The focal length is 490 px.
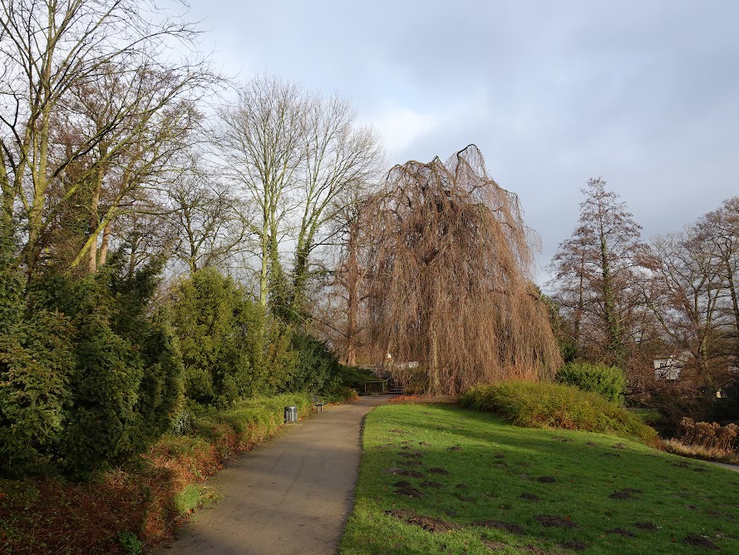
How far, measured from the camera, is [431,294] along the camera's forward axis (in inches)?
802

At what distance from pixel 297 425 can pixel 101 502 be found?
11312mm

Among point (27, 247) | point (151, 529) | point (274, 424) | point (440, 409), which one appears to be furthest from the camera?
point (440, 409)

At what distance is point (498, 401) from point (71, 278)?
14.9 meters

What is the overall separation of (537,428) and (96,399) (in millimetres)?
12948

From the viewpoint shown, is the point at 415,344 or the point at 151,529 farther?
the point at 415,344

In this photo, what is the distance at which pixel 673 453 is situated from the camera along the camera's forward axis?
1509 cm

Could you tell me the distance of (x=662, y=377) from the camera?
25871mm

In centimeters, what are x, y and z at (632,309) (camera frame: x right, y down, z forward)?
(1436, 173, 2717)

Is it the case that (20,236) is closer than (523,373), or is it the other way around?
(20,236)

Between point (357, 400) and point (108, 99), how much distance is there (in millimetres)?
21356

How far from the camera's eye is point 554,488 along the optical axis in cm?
818

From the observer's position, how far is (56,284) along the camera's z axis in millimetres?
5971

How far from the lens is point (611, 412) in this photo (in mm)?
16806

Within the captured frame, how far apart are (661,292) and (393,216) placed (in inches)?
617

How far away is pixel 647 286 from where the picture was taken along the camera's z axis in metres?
26.6

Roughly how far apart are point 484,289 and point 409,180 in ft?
19.6

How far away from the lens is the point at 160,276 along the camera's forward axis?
766cm

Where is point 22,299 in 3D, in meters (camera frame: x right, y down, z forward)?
(-4.02, 0.25, 5.63)

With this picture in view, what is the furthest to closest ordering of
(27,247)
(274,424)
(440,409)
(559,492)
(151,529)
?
1. (440,409)
2. (274,424)
3. (559,492)
4. (27,247)
5. (151,529)

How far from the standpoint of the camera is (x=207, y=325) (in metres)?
13.8

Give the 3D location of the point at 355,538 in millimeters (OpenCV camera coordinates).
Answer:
(-157, 2886, 5440)

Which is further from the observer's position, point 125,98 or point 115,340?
point 125,98
